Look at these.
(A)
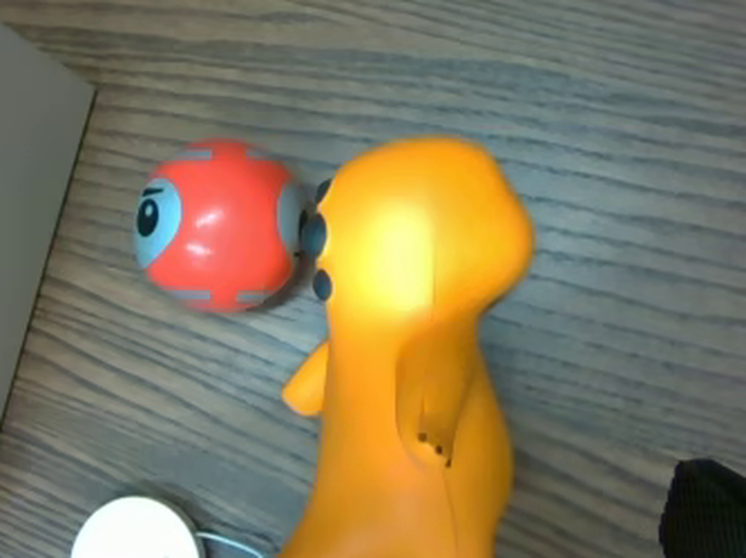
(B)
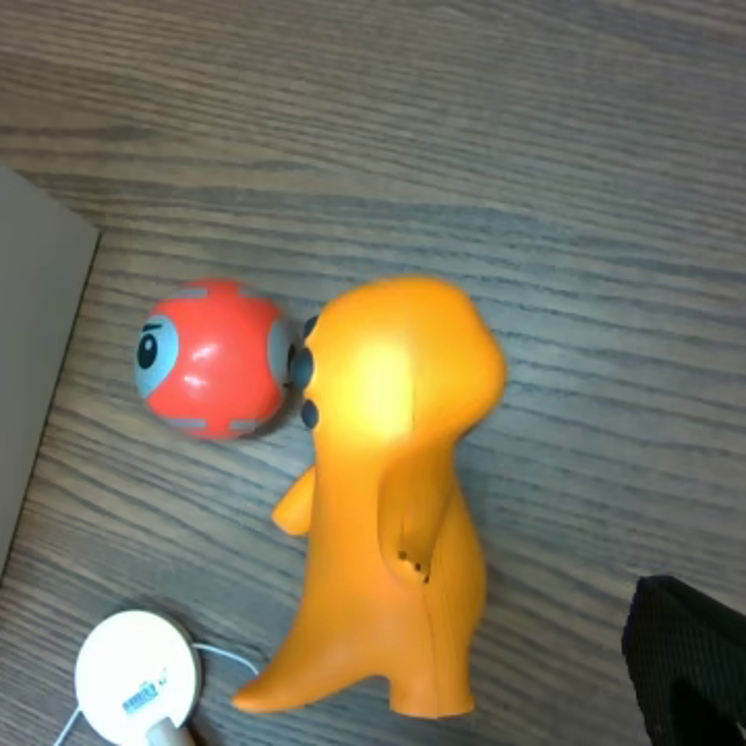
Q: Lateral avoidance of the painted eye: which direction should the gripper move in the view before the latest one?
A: right
